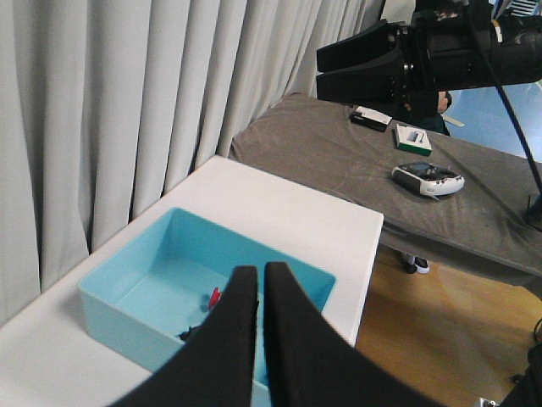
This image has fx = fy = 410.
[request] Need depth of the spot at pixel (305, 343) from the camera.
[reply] 0.078 m
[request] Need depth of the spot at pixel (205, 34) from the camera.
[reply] 0.773 m
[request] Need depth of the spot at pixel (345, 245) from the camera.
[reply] 0.902 m
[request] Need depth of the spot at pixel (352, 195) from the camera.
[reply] 1.105 m
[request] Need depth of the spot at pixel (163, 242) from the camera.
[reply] 0.726 m
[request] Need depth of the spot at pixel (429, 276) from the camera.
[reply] 2.103 m
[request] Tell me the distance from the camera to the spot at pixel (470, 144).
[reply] 1.616 m
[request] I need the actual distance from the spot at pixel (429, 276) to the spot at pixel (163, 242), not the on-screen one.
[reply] 1.733 m
